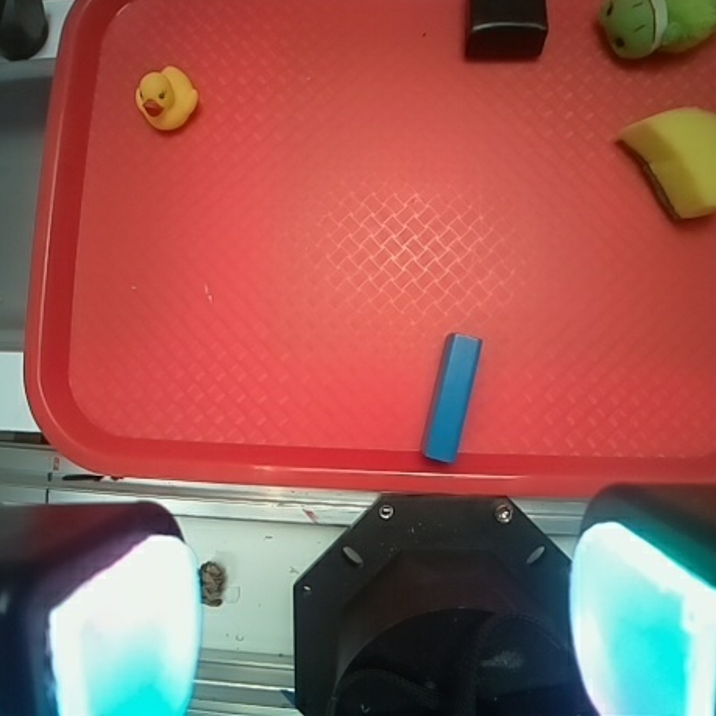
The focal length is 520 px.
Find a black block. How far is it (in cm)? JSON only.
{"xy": [504, 13], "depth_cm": 26.2}
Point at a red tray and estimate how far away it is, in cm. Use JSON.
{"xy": [52, 281], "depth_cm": 27.8}
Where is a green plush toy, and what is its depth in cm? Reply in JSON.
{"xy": [660, 13], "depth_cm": 25.0}
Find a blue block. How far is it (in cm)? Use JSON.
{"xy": [453, 395], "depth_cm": 25.1}
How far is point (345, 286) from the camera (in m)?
0.281
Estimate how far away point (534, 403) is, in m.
0.273
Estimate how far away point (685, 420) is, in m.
0.269
